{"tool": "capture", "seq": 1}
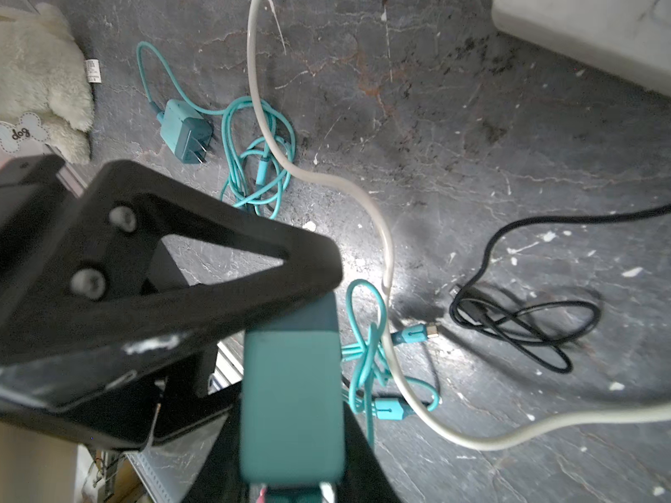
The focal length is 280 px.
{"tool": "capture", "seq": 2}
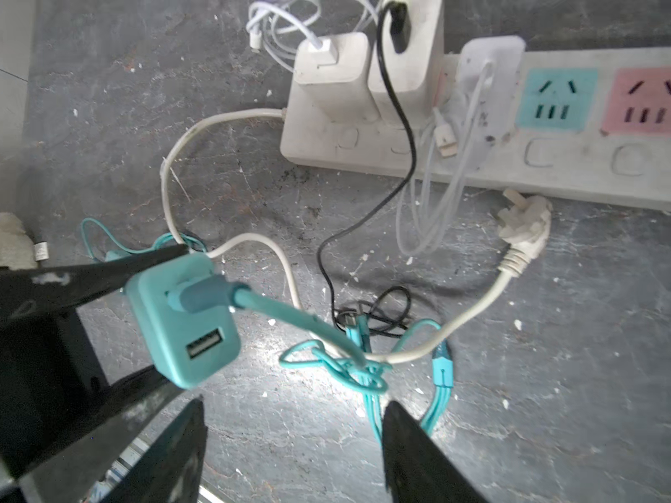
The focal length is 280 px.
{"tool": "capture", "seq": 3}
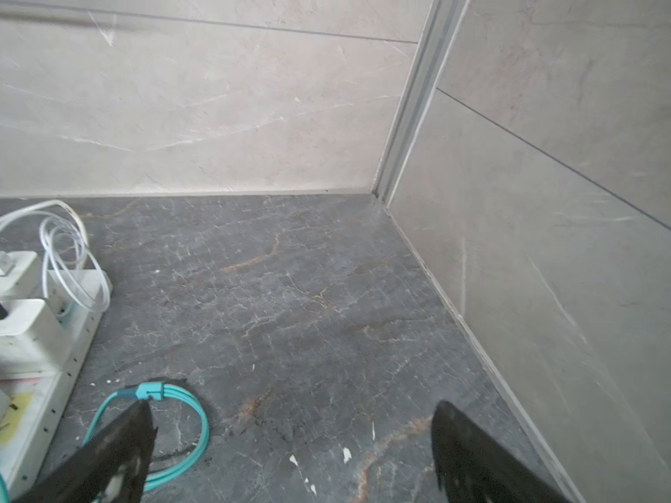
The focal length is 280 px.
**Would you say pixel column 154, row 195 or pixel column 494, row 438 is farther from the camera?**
pixel column 154, row 195

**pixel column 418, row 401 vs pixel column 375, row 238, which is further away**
pixel column 375, row 238

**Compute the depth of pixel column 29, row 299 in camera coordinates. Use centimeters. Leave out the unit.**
18.8

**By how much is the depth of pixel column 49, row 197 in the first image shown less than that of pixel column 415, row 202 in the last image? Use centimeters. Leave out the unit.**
45.9

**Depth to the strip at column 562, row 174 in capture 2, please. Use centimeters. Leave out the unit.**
19.5

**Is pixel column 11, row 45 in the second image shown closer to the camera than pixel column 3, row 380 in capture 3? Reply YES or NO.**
NO

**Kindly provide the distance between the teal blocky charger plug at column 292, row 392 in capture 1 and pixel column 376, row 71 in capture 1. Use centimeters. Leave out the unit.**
19.2

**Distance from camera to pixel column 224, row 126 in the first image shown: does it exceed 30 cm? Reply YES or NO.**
NO

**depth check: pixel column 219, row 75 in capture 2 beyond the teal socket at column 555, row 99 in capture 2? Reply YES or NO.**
YES

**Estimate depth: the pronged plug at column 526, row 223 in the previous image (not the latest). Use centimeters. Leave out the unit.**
21.6

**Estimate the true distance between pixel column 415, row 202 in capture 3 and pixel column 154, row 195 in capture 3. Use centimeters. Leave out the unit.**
44.9

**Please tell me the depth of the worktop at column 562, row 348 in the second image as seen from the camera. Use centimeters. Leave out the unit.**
22.1

